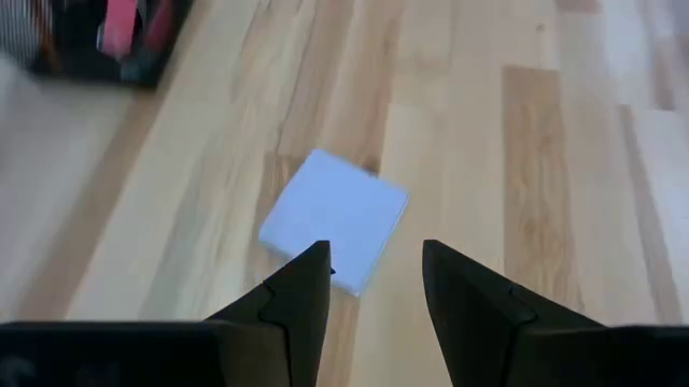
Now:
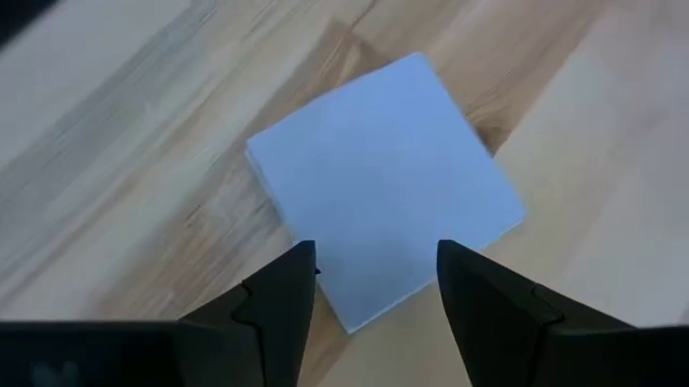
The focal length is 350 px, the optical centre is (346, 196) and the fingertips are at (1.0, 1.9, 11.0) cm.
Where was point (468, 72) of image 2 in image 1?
[345, 142]
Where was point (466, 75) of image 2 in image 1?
[344, 142]
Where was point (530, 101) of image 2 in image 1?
[382, 139]
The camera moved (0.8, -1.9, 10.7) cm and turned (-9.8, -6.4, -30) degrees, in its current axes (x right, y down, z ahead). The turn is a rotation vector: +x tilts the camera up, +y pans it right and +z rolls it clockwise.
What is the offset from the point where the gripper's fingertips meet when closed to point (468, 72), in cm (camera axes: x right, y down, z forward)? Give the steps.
In image 1: (345, 142)
Lens distortion: small
Without the rotation = (345, 142) rotated by (9.8, 6.4, 30) degrees = (428, 98)
Disparity in x = 428 − 468 = -40 px
Pixels from centre = 428 − 346 = 82 px
Depth = (focal length × move right − pixels from centre × move ahead) / disparity = (350 × 0.8 − 82 × 10.7) / (-40) = (280 − 877.4) / (-40) = -597.4 / (-40) = 14.9 cm
Right of the camera = (x − centre x) × depth / focal length = (468 − 346) × 14.9 / 350 = 5.2 cm
Down from the camera = (y − centre y) × depth / focal length = (72 − 196) × 14.9 / 350 = -5.3 cm
Offset = (right, down, depth) − fingertips = (5.2, -5.3, 14.9) − (1.0, 1.9, 11.0) = (4.2, -7.2, 3.9) cm
If I closed now, would that point be between the fingertips? no
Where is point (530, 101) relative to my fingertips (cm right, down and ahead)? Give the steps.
In image 1: (382, 139)
Lens distortion: small
Without the rotation = (382, 139) rotated by (9.8, 6.4, 30) degrees = (464, 114)
Disparity in x = 464 − 530 = -66 px
Pixels from centre = 464 − 346 = 118 px
Depth = (focal length × move right − pixels from centre × move ahead) / disparity = (350 × 0.8 − 118 × 10.7) / (-66) = (280 − 1262.6) / (-66) = -982.6 / (-66) = 14.9 cm
Right of the camera = (x − centre x) × depth / focal length = (530 − 346) × 14.9 / 350 = 7.8 cm
Down from the camera = (y − centre y) × depth / focal length = (101 − 196) × 14.9 / 350 = -4.0 cm
Offset = (right, down, depth) − fingertips = (7.8, -4.0, 14.9) − (1.0, 1.9, 11.0) = (6.8, -5.9, 3.9) cm
If I closed now, would that point be between the fingertips? no
